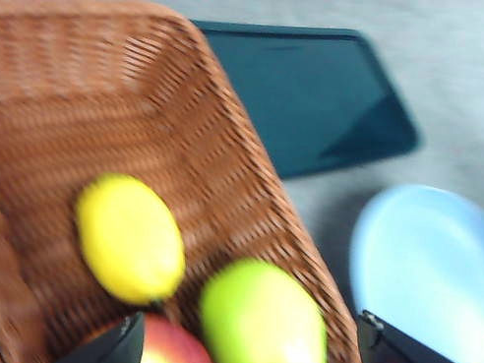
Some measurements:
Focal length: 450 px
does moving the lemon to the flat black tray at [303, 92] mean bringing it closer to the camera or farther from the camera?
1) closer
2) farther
2

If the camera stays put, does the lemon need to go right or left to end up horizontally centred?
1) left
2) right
2

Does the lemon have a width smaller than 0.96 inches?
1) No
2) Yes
1

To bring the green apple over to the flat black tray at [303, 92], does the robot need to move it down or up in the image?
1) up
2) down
1

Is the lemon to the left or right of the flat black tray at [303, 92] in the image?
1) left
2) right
1

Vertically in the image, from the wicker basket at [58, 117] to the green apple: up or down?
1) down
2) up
1

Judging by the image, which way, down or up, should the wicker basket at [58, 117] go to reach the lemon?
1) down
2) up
1

